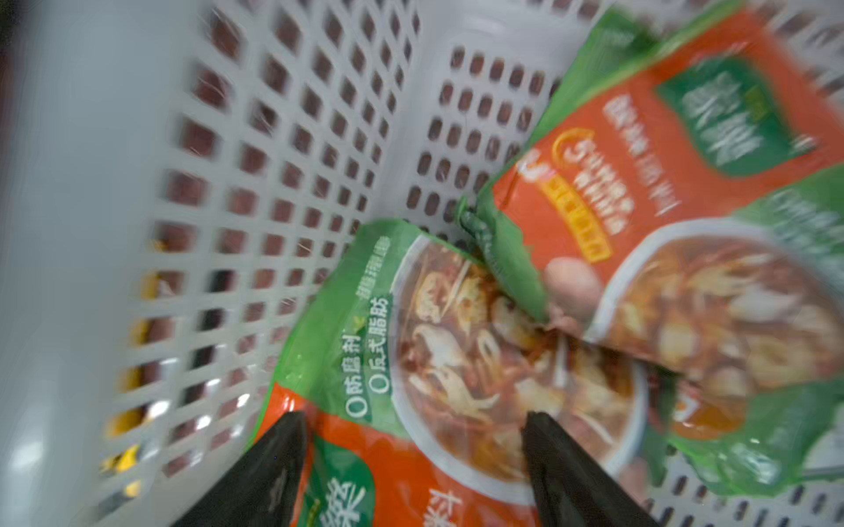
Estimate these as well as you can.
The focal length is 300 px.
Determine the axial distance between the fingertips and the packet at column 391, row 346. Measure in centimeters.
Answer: 2.0 centimeters.
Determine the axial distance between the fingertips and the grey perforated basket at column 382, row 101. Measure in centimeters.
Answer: 8.1 centimeters.
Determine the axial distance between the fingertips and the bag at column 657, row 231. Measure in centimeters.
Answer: 3.4 centimeters.
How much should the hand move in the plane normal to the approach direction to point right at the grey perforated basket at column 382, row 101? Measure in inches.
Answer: 0.6 inches left; 3.4 inches up.
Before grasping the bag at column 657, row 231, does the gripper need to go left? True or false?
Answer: False.
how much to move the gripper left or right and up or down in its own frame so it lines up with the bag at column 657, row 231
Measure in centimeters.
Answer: 8.4 centimeters right; 5.0 centimeters up.
